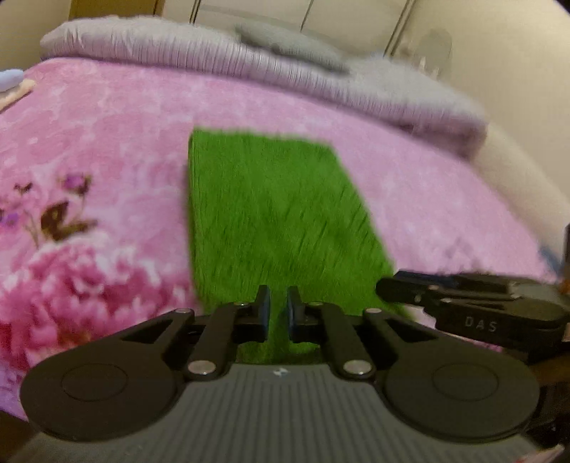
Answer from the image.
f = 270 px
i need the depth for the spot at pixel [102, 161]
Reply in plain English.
Its depth is about 27.1 centimetres.
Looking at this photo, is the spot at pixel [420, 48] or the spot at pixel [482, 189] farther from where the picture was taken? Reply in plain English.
The spot at pixel [420, 48] is further away.
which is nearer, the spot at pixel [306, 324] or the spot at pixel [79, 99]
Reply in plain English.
Going with the spot at pixel [306, 324].
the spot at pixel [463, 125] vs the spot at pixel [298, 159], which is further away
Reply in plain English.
I'd go with the spot at pixel [463, 125].
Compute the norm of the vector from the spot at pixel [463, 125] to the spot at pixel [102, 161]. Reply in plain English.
About 130.5 centimetres apart.
